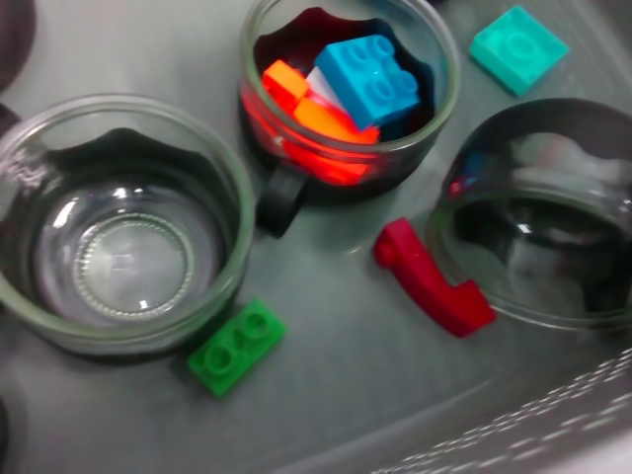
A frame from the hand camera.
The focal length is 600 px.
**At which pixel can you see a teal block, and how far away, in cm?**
column 518, row 47, 27.2 cm

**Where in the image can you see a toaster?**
toaster not visible

